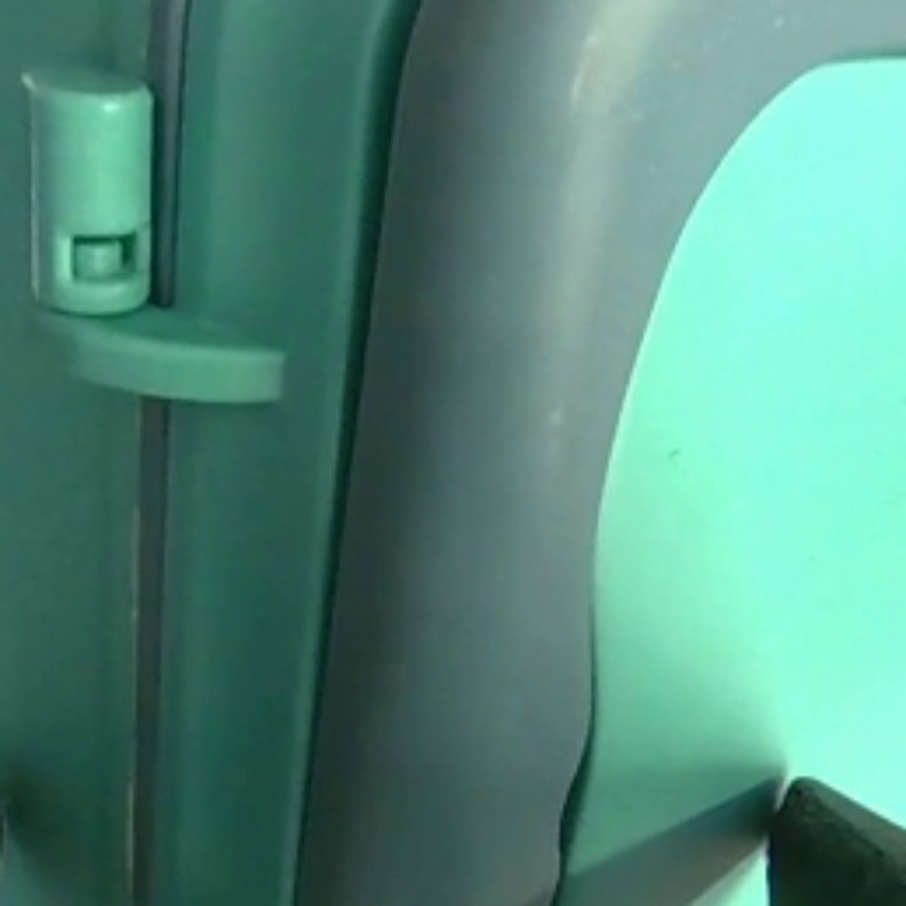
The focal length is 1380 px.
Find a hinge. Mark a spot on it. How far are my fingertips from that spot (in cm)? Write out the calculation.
Where the fingertips would meet: pixel (371, 792), depth ≈ 14.9 cm
Hinge: pixel (127, 344), depth ≈ 9.3 cm
Ahead = object depth - fingertip depth = 9.3 - 14.9 = -5.6 cm
Right of the fingertips ≈ -1.6 cm
Down from the fingertips ≈ -3.7 cm
Total distance = sqrt(ahead^2 + right^2 + down^2) = sqrt((-5.6)^2 + (-1.6)^2 + (-3.7)^2) = 6.9 cm
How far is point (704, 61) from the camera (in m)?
0.085
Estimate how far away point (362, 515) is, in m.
0.093
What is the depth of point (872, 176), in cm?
10.3
